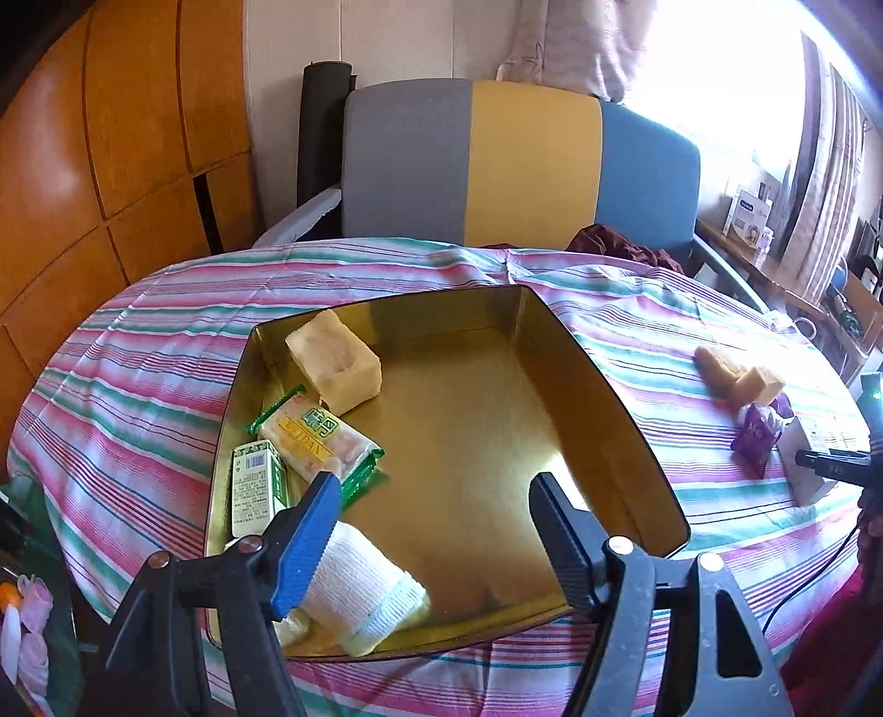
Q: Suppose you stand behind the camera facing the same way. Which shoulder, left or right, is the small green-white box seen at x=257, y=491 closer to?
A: left
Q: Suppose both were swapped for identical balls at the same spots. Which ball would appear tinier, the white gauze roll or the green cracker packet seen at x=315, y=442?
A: the green cracker packet
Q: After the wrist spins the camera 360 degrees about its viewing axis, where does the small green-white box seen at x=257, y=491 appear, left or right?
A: left
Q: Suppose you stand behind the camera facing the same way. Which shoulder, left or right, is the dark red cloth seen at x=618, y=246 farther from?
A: left
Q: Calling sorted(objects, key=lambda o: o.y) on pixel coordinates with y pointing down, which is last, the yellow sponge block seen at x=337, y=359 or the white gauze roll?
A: the white gauze roll
